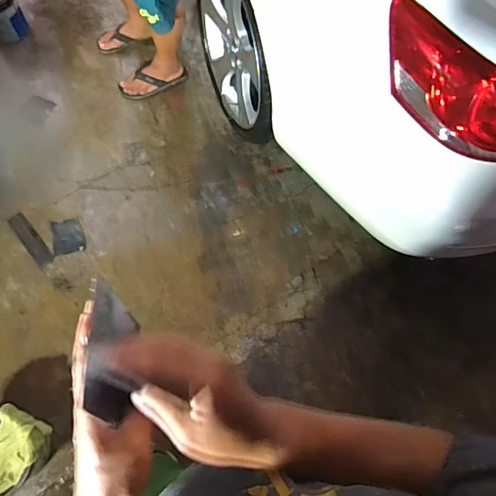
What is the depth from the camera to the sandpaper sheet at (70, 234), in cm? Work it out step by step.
Edges: (65, 219), (71, 253)
Actual size parallel to the image plane ≈ 12.7 cm
Size in pixels = √((71 − 65)² + (253 − 219)²) = 35 px
Focal length ≈ 450 px
Distance from the camera = focal length × actual size ÷ size in pixels = 450 × 12.7 ÷ 35 = 163.3 cm
